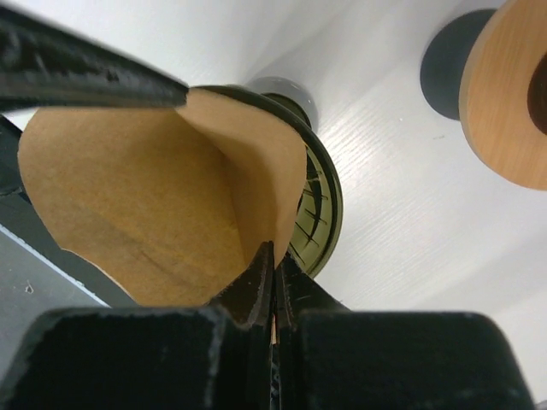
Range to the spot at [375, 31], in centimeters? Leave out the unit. 28.9
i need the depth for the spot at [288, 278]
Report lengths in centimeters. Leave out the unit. 9.6
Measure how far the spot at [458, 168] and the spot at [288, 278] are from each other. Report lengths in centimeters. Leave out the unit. 30.2
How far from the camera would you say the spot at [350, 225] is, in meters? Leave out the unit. 0.372
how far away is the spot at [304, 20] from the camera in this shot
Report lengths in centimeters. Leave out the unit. 29.1
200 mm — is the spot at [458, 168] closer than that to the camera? No
